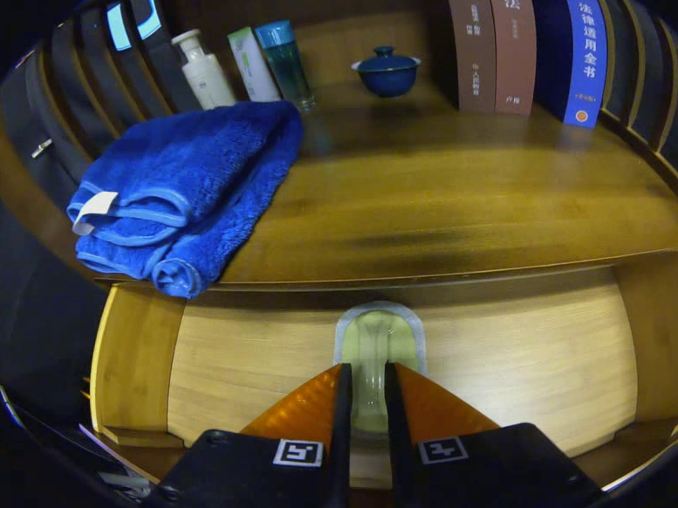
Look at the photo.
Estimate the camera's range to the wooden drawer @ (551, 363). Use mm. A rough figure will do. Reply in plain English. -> The wooden drawer @ (551, 363) appears at a camera distance of 177 mm.
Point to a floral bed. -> I can't see the floral bed here.
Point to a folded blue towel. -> (185, 188)
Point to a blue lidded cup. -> (385, 72)
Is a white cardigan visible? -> no
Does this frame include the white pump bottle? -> yes
